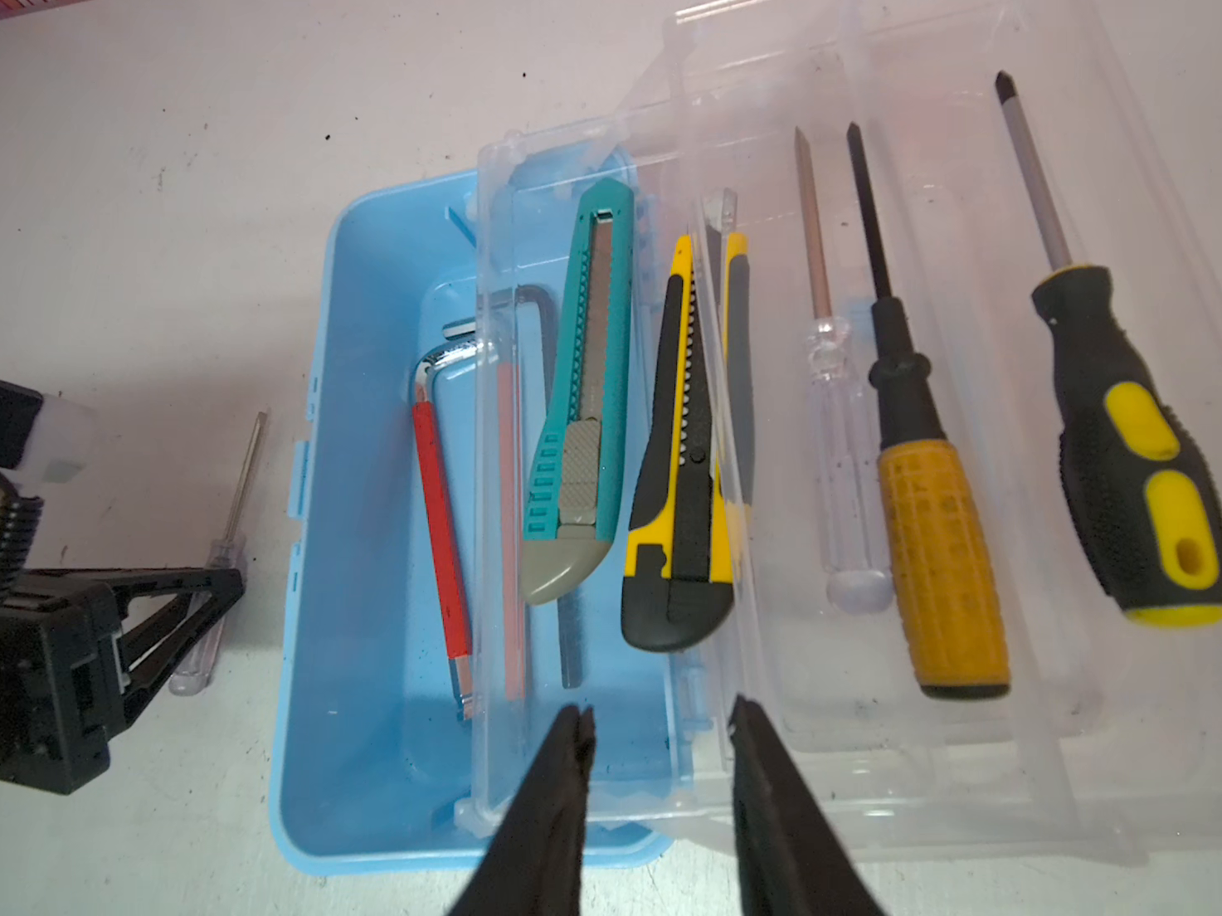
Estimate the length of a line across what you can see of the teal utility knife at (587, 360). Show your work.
Physical size ≈ 15.8 cm
Edges: (562, 595), (608, 178)
Size in the image = sqrt((608 - 562)^2 + (595 - 178)^2) = 420 px
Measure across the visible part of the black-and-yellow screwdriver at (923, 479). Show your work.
Physical size ≈ 16.3 cm
Edges: (856, 125), (966, 699)
Size in the image = sqrt((966 - 856)^2 + (699 - 125)^2) = 584 px
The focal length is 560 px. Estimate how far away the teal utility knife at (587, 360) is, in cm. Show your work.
Depth = focal length * physical size / size in the image = 560 * 15.8 / 420 = 21.1 cm
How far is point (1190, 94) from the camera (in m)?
0.28
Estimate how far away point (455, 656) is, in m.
0.27
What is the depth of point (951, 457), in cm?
13.9
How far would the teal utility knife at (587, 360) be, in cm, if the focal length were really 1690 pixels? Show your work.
Depth = focal length * physical size / size in the image = 1690 * 15.8 / 420 = 63.6 cm
